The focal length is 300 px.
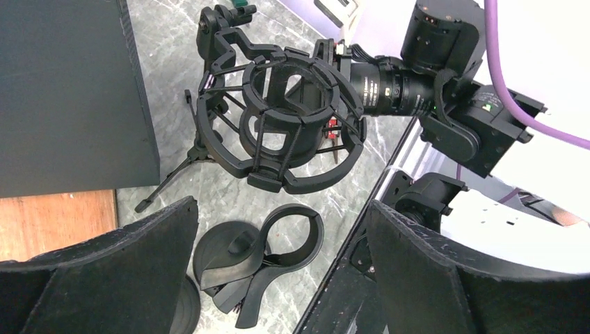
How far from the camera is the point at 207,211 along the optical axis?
1.440 feet

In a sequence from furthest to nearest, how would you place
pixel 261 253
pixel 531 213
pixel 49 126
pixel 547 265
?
pixel 531 213
pixel 547 265
pixel 49 126
pixel 261 253

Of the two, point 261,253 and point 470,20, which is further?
point 470,20

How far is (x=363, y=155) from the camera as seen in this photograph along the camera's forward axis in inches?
21.68

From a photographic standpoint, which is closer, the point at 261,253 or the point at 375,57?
the point at 261,253

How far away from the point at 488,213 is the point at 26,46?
462mm

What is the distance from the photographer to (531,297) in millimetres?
47

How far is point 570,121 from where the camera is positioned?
254mm

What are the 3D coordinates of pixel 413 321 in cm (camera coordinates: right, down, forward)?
(3.7, 4.7, 9.1)

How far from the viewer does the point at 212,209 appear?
1.450 feet

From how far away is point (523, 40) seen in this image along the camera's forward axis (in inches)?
18.13

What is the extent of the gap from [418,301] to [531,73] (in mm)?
572

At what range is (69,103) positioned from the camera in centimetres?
25.8

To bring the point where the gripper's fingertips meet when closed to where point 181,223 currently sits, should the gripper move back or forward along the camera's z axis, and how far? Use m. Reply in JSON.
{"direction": "back", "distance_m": 0.023}

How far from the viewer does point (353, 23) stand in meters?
0.303

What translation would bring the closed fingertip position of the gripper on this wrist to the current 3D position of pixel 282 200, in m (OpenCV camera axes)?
(-0.012, 0.032, 0.329)

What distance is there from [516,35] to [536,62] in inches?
2.29

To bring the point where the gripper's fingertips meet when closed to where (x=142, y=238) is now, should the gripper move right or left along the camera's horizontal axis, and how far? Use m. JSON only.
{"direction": "left", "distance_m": 0.042}

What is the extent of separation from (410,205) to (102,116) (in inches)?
14.76

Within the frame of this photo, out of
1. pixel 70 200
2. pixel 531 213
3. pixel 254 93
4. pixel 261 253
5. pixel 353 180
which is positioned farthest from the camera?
pixel 531 213

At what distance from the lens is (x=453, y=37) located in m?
0.265

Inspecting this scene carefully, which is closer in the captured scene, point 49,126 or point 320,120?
point 320,120

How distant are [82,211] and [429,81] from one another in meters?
0.439

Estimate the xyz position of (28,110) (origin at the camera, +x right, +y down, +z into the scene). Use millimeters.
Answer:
(-229, -50, 255)

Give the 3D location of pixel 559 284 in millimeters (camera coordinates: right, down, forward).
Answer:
(38, 17, 42)

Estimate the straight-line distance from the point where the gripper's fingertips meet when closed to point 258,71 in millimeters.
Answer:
74

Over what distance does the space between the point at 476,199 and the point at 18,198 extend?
565mm
